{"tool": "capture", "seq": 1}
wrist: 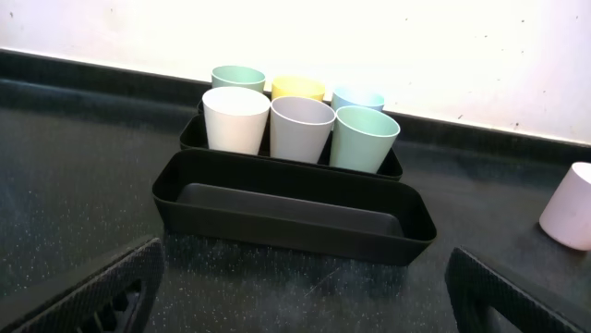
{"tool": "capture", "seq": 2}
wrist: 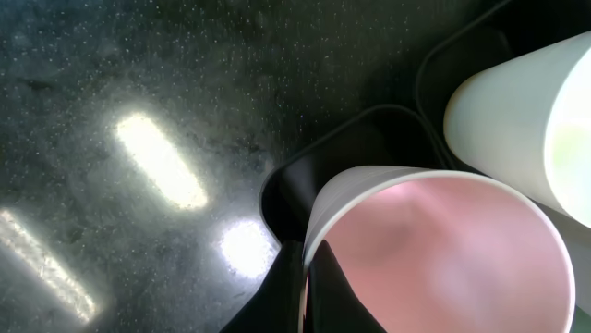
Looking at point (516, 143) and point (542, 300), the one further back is point (516, 143).
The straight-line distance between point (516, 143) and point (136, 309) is 22.8 centimetres.
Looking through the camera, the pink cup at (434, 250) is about 14.1 centimetres away.
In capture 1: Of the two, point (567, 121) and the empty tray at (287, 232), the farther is point (567, 121).
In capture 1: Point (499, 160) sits 52.7 centimetres from the camera.
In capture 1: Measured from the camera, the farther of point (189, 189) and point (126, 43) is point (126, 43).
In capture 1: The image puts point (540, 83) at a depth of 46.9 centimetres.
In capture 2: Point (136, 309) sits 18.9 centimetres from the camera.
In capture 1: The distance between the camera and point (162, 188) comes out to 28.5 centimetres.
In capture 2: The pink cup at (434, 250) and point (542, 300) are 4.6 centimetres apart.
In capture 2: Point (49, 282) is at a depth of 18.2 centimetres.
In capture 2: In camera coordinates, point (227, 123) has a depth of 17.7 centimetres.
